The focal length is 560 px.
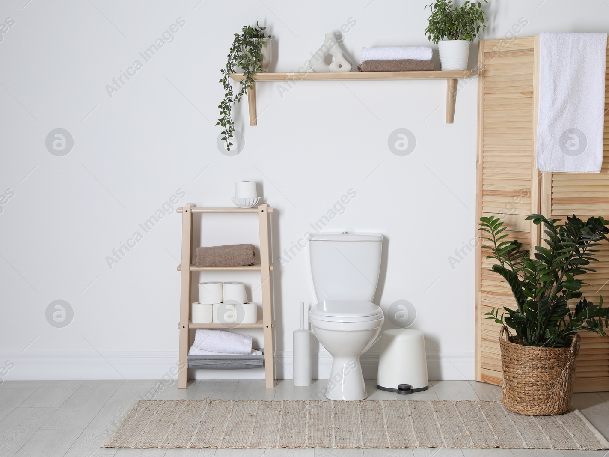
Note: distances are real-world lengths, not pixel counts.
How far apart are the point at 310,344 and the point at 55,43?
1.95 metres

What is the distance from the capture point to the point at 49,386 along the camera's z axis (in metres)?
2.78

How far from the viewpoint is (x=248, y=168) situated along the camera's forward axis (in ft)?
9.24

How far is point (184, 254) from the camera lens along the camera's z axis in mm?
2689

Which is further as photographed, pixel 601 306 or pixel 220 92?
pixel 220 92

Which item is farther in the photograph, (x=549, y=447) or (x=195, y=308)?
(x=195, y=308)

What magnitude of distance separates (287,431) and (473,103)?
176 cm

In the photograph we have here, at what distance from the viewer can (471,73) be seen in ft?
8.40

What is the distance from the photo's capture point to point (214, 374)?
9.28ft

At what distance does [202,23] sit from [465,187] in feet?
5.05

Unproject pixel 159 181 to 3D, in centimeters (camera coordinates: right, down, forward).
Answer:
(-73, -24, 282)

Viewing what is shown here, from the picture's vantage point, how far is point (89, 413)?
2.45 meters

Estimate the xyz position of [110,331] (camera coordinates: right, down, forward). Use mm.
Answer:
(-997, 530, 2882)

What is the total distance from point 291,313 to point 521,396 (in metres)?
1.15

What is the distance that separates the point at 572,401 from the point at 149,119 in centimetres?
242

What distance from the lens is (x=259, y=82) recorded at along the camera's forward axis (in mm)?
2783

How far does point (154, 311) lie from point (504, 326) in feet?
5.60

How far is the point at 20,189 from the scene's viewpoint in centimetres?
284

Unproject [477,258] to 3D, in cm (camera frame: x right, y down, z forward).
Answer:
(86, 15, 277)

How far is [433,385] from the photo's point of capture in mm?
2737

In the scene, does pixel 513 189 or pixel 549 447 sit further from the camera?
pixel 513 189
